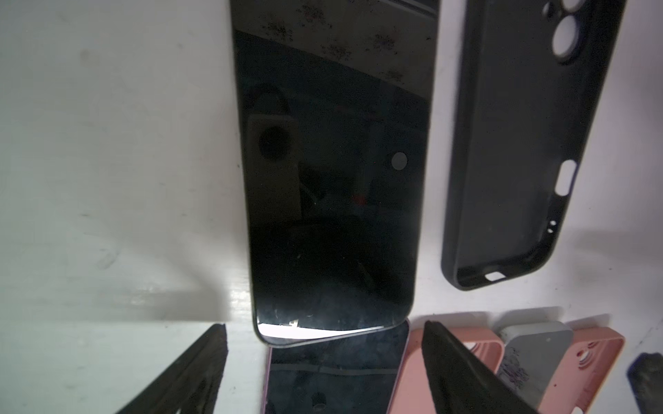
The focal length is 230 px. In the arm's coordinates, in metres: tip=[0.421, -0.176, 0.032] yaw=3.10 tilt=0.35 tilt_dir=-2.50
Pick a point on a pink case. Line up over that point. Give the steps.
Pink case: pixel (590, 357)
Where the gripper would land: (318, 309)
Gap right in the image ≈ 0.257 m
Gap up in the image ≈ -0.106 m
Image right, in the arm's axes = (cos(yaw), sin(yaw)) = (cos(3.10), sin(3.10)) = (-0.999, 0.042)
Image up, in the arm's axes = (-sin(yaw), cos(yaw)) = (-0.042, -0.999)
Move = gap right × image right + gap up × image up = 0.257 × (-0.999, 0.042) + (-0.106) × (-0.042, -0.999) = (-0.252, 0.117) m
Target = tip + move = (0.421, -0.176) + (-0.252, 0.117) = (0.169, -0.059) m
Length of the move = √((-0.252)² + 0.117²) = 0.278 m
Already lined up (within 0.02 m)? 0.278 ≥ 0.02, so no
